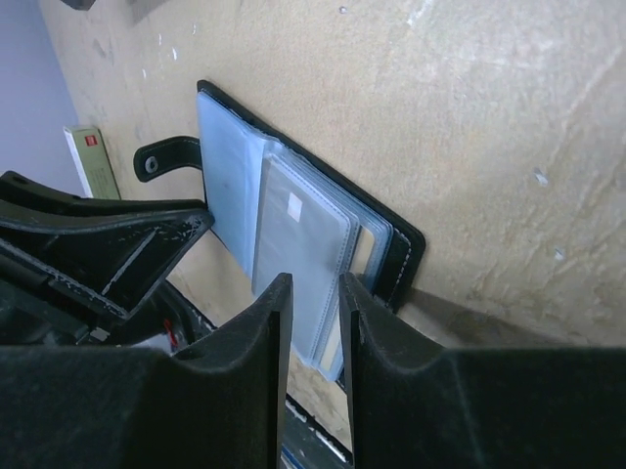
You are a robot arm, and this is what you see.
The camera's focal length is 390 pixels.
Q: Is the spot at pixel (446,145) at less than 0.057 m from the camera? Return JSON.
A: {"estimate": false}
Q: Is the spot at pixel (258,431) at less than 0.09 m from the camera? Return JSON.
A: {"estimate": true}
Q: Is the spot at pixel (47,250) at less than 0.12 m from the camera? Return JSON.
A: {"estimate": false}
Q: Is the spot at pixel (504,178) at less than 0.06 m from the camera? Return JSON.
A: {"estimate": false}
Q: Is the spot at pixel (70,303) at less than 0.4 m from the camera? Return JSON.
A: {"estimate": true}
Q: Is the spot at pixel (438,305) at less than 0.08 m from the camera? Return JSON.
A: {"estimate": false}
